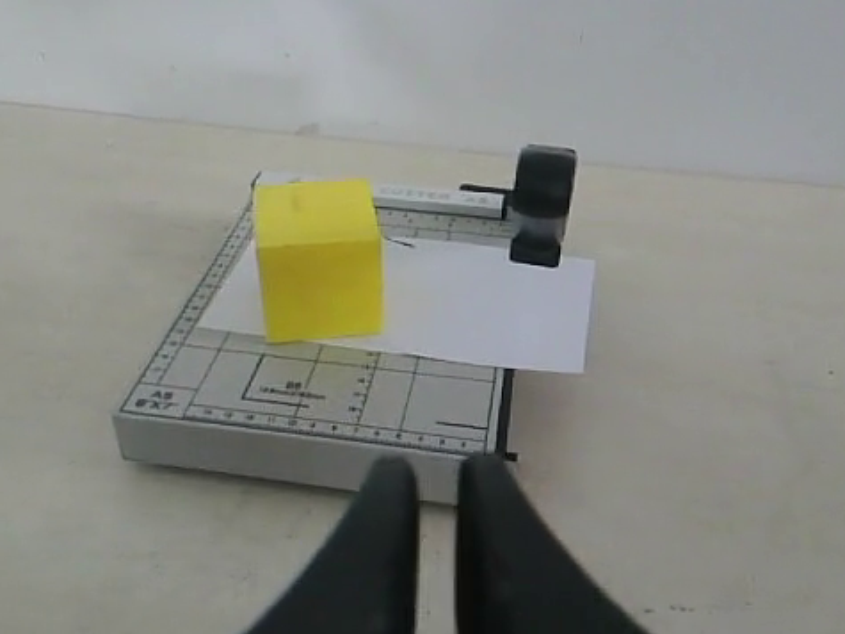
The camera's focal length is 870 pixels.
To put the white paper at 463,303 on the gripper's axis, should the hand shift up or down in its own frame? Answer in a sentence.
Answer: It's down.
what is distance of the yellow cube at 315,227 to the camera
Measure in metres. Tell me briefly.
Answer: Maybe 0.43 meters.
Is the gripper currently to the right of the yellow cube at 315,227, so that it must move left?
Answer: Yes.
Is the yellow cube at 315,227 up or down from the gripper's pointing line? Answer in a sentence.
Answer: Go down.
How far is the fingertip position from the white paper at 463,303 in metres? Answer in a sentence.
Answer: I'd put it at 0.36 meters.
